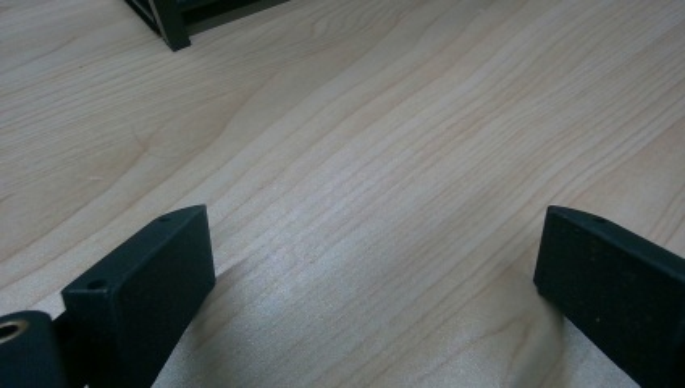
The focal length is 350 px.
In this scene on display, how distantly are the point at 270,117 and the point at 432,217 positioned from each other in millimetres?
80

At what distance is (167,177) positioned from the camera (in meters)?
0.13

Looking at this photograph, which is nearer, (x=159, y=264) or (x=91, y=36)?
(x=159, y=264)

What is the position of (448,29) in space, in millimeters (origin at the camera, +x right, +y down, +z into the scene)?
(61, -95, 201)

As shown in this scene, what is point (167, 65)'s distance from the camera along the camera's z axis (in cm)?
17.5

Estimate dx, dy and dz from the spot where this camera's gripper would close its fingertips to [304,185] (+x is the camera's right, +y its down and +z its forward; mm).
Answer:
(-23, -11, 14)

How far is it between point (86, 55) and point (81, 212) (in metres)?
0.11

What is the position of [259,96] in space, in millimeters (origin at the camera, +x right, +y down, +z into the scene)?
(-38, -45, 160)

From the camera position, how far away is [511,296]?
0.338 ft

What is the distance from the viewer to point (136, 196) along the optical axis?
0.12 meters

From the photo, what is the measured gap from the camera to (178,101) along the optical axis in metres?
0.16

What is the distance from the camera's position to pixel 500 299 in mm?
102

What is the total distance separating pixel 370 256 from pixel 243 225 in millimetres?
43

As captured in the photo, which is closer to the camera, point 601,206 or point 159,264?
point 159,264

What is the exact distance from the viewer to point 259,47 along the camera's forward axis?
0.19 metres

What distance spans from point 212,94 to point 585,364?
16.5 cm

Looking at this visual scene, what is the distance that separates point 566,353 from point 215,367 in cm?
8.8

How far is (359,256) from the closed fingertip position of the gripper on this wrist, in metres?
0.01

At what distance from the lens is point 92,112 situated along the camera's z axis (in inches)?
5.96

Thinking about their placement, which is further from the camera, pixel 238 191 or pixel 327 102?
pixel 327 102

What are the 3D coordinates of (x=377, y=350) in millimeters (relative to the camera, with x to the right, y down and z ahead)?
(9, 42, 94)

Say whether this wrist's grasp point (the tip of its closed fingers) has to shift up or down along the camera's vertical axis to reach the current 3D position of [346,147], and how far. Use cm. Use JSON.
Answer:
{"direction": "up", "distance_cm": 2.6}

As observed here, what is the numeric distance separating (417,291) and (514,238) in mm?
39

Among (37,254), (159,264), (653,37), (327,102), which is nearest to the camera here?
(159,264)

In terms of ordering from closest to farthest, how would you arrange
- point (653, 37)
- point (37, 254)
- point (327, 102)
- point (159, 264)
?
point (159, 264) → point (37, 254) → point (327, 102) → point (653, 37)

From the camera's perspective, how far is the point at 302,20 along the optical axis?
0.677 feet

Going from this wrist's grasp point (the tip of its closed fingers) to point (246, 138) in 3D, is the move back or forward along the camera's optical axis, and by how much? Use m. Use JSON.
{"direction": "forward", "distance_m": 0.029}
